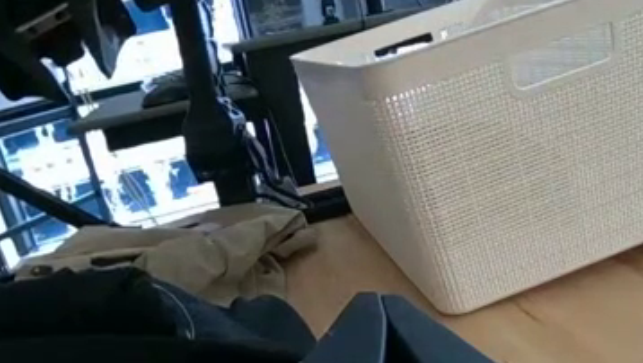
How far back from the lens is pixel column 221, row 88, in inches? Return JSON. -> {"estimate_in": 28.6}
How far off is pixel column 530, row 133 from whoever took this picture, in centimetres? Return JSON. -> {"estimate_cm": 41.4}
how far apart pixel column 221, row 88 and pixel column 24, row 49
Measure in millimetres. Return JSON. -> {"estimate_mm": 380}
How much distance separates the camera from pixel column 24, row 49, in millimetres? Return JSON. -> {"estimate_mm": 352}
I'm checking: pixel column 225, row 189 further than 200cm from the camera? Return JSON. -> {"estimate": false}
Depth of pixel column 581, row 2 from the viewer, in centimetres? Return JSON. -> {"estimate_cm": 38.7}
